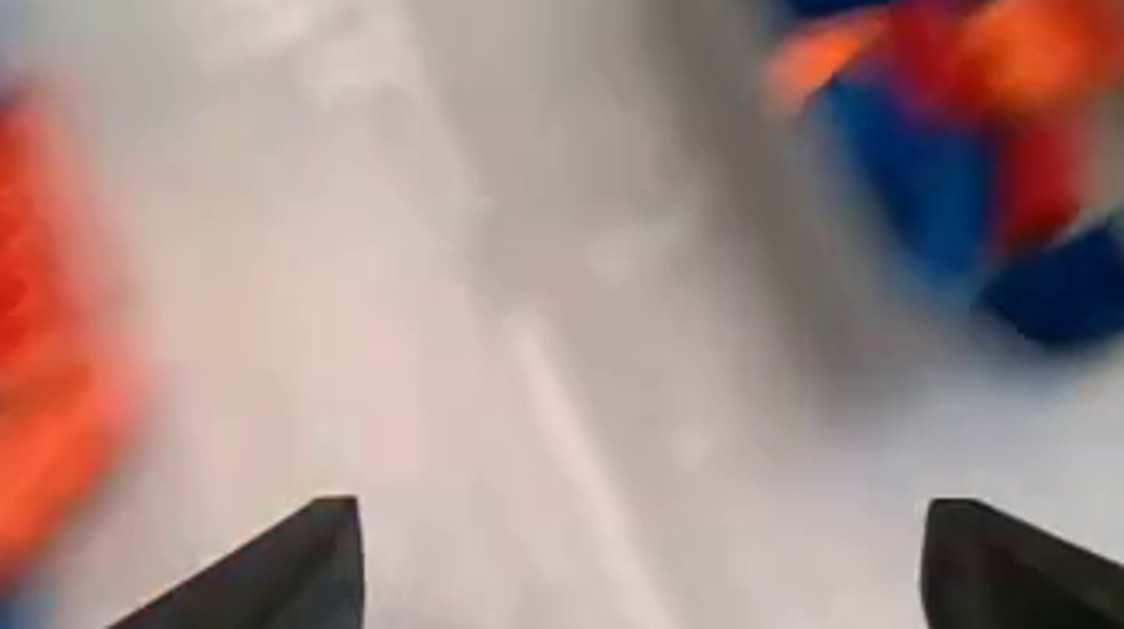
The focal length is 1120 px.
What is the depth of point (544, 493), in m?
0.311
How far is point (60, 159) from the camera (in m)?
0.321
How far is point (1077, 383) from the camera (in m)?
0.294
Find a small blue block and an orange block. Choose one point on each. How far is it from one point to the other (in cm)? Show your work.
Small blue block: at (1074, 293), depth ~ 30.7 cm
Orange block: at (1053, 46), depth ~ 32.9 cm
Offset across the image ~ 7.5 cm
Depth offset = 32.9 - 30.7 = 2.2 cm
Distance = sqrt(offset across the image**2 + depth offset**2) = sqrt(7.5**2 + 2.2**2) = 7.8 cm
